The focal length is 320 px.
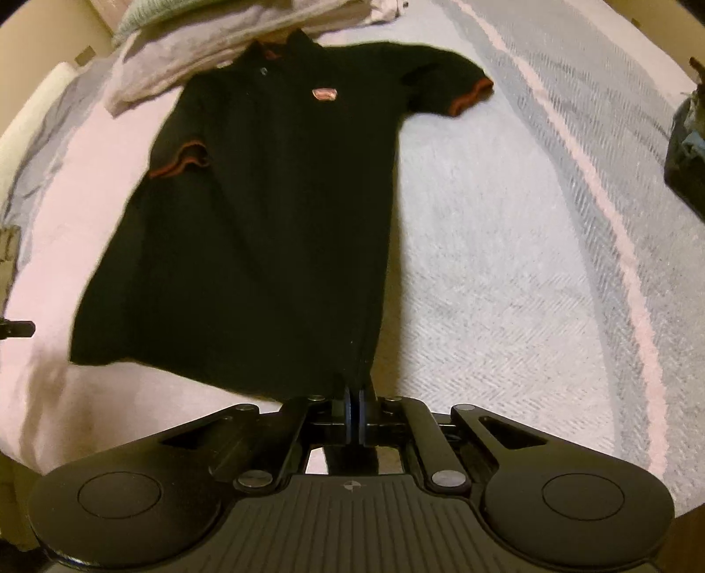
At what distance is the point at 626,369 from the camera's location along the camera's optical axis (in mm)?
179

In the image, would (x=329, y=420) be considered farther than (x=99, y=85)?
No

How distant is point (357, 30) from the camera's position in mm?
515

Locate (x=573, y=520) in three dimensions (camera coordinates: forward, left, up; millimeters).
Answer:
(35, -38, -37)

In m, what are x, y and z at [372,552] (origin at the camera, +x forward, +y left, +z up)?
(0.037, -0.004, -0.036)

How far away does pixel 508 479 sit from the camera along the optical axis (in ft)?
0.165

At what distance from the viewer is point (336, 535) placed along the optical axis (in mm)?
40

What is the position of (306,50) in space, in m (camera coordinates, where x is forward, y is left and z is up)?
(0.389, 0.057, 0.363)

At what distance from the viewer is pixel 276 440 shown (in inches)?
2.74

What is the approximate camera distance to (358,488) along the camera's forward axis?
0.175 feet

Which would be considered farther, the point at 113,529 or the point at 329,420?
the point at 329,420

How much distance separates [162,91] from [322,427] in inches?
35.30

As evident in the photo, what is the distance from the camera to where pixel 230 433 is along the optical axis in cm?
7.2

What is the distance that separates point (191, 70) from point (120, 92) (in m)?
0.225

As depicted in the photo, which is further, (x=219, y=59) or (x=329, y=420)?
(x=219, y=59)

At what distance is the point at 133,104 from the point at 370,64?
0.703 metres

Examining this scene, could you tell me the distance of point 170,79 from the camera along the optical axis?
0.608m

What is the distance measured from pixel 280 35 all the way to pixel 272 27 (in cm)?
2.6

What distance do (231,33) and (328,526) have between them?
32.91 inches

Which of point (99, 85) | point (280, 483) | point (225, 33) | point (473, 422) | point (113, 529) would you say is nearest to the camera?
point (113, 529)

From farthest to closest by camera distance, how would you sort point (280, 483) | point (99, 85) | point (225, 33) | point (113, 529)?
point (99, 85) > point (225, 33) > point (280, 483) > point (113, 529)

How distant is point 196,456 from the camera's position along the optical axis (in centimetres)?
5.8
